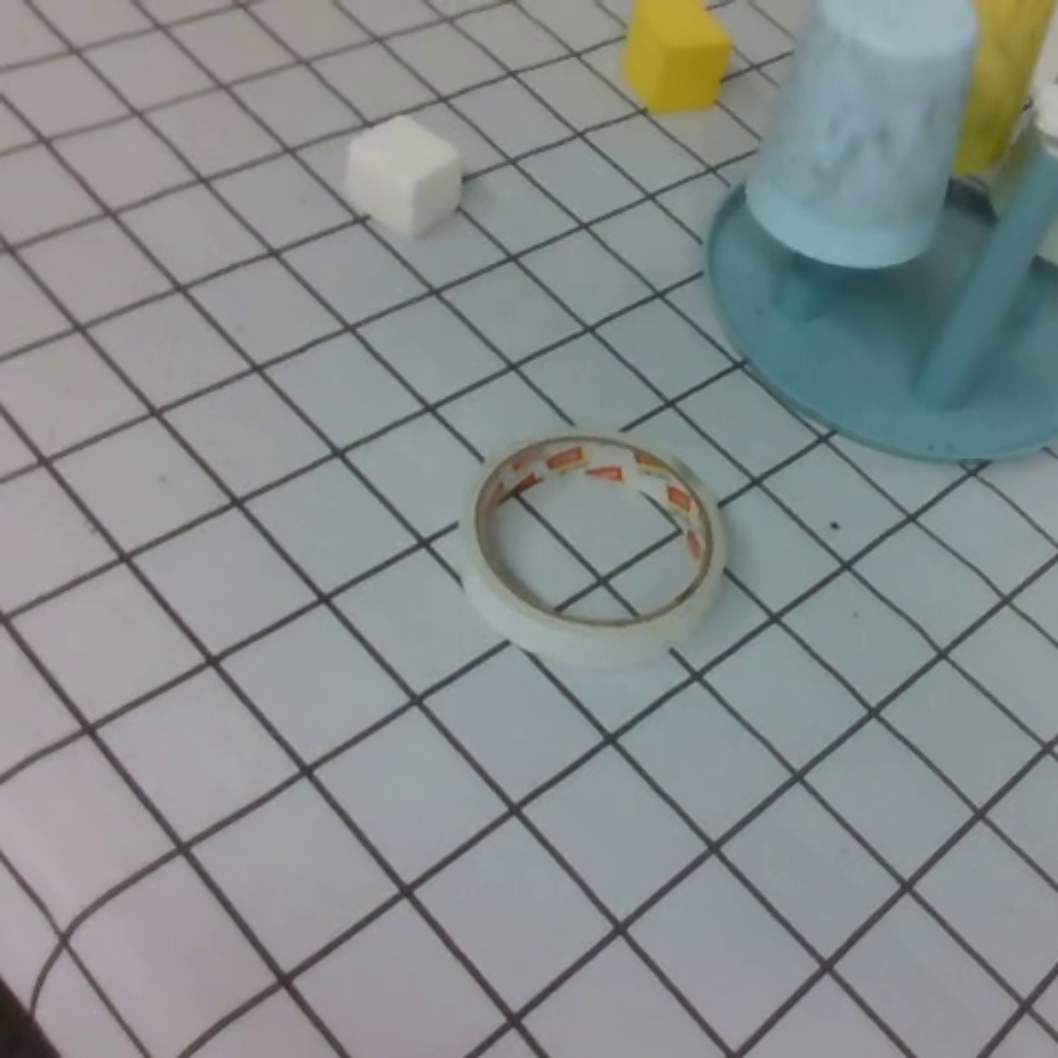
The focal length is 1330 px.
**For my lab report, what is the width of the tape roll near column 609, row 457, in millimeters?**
92

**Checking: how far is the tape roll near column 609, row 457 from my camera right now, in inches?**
19.1

